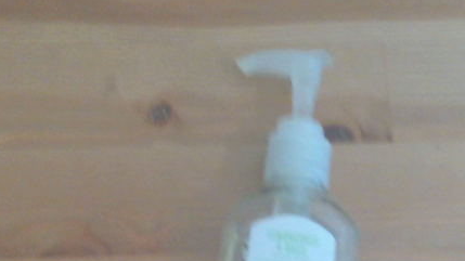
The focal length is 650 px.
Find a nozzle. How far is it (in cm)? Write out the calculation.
Location: (286, 66)
Edges: (239, 57), (318, 86)
Span in the image = sqrt((318 - 239)**2 + (86 - 57)**2) = 84 px
Physical span ~ 4.0 cm
Distance from the camera = focal length * physical span / span in the image = 650 * 4.0 / 84 = 31.0 cm
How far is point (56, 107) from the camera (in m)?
0.300
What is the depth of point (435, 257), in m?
0.292
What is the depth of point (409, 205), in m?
0.297
